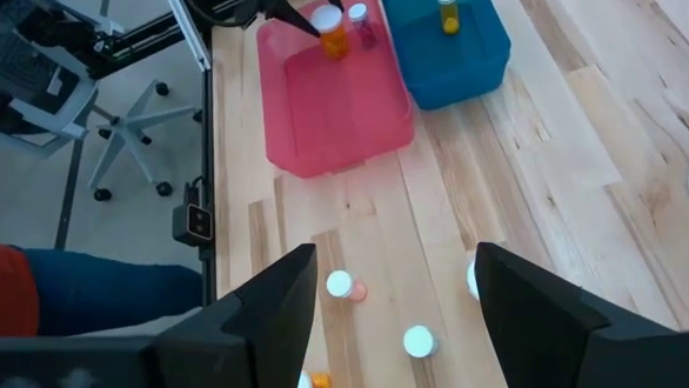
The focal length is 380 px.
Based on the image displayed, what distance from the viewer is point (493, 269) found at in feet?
0.295

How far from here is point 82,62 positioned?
2.514 ft

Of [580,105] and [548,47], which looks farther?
[548,47]

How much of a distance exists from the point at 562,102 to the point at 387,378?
37.1 centimetres

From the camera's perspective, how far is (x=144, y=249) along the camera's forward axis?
171.2cm

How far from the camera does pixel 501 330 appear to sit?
0.087m

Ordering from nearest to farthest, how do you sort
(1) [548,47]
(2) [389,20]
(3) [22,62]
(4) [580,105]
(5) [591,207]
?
(5) [591,207]
(4) [580,105]
(1) [548,47]
(2) [389,20]
(3) [22,62]

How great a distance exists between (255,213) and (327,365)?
224mm

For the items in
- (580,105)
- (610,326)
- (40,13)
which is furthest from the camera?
(40,13)

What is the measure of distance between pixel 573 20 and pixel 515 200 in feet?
0.859

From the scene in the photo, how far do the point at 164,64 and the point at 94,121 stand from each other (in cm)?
49.5

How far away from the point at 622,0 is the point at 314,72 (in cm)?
42.4

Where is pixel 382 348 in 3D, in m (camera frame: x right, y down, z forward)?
(0.041, 0.165, 0.406)

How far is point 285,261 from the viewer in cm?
9.2

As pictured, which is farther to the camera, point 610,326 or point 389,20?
point 389,20

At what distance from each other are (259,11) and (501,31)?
0.299m

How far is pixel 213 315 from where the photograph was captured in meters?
0.066

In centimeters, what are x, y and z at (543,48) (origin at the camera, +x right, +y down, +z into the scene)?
(25.6, -18.6, 47.8)

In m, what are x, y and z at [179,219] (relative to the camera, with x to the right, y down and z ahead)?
(-0.215, 0.033, 0.501)

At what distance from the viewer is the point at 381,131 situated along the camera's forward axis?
0.455m

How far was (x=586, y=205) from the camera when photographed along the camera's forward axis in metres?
0.390

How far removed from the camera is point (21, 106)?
4.276ft

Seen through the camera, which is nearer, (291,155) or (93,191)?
(291,155)
